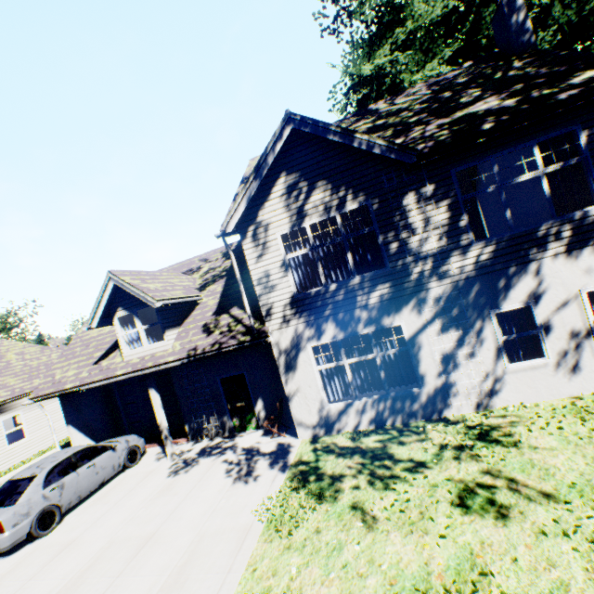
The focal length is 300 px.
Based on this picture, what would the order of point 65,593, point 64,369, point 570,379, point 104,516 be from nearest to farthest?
1. point 65,593
2. point 570,379
3. point 104,516
4. point 64,369

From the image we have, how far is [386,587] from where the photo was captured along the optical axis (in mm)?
4191

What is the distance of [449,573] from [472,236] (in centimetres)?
698

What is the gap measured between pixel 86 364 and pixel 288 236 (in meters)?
9.78

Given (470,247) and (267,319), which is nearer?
(470,247)

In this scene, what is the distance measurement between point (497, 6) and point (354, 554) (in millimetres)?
16672

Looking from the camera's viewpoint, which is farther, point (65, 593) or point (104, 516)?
point (104, 516)

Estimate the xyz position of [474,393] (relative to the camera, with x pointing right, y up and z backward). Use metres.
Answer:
(4.77, -2.58, -7.97)

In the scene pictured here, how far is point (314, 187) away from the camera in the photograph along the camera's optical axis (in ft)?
28.4

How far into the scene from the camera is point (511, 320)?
799 cm

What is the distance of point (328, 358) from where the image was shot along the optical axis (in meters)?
9.27

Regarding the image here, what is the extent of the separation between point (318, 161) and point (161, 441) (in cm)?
1278

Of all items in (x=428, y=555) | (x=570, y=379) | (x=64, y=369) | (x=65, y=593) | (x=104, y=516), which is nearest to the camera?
(x=428, y=555)

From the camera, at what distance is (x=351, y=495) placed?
6.23 meters

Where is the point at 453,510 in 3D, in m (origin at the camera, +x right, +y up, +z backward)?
(2.70, -3.69, -5.13)

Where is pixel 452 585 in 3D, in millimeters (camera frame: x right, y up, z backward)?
(2086, -3866, -3984)

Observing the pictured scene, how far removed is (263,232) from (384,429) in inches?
268

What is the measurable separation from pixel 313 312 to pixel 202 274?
7.00 m

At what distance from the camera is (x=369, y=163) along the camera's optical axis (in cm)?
824

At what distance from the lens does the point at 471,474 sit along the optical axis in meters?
5.83

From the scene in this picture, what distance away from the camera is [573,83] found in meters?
7.18

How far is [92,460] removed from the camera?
9.71 meters

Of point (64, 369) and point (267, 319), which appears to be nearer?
point (267, 319)
